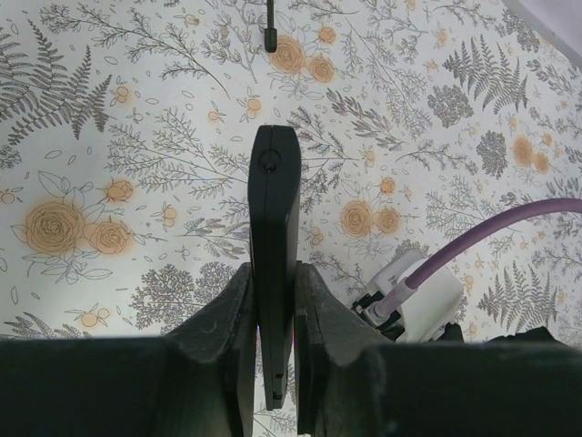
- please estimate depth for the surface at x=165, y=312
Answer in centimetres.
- 33.1 centimetres
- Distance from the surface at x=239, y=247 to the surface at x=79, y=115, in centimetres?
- 17.2 centimetres
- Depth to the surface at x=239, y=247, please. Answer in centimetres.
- 36.1 centimetres
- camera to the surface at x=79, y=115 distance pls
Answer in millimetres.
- 312 millimetres
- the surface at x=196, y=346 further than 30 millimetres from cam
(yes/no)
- yes
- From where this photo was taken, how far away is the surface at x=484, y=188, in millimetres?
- 499 millimetres
